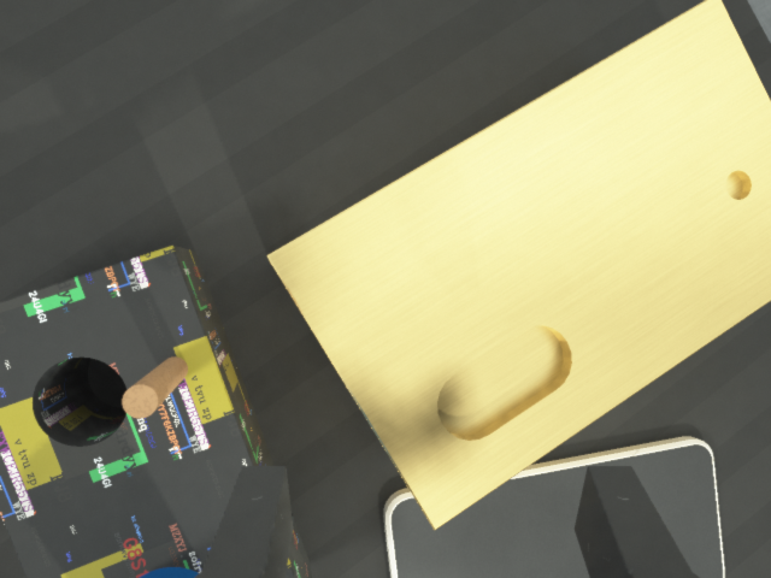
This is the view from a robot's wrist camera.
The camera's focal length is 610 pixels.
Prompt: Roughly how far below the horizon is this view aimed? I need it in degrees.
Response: 80 deg

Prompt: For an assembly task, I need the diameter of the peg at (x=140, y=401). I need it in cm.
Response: 0.8 cm

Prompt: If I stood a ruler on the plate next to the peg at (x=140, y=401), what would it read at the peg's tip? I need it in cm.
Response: 4.8 cm

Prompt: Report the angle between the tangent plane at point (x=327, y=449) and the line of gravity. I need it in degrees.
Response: 90 deg

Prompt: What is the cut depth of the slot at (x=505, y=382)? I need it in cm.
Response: 0.6 cm

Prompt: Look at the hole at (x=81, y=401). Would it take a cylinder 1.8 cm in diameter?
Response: Yes

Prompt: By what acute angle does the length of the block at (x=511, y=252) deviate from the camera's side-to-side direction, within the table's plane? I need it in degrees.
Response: 31 deg

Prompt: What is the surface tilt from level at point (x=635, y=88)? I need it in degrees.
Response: 0 deg

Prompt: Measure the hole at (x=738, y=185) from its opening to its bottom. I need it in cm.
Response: 0.4 cm

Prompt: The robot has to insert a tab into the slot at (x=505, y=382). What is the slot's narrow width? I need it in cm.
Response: 2.2 cm

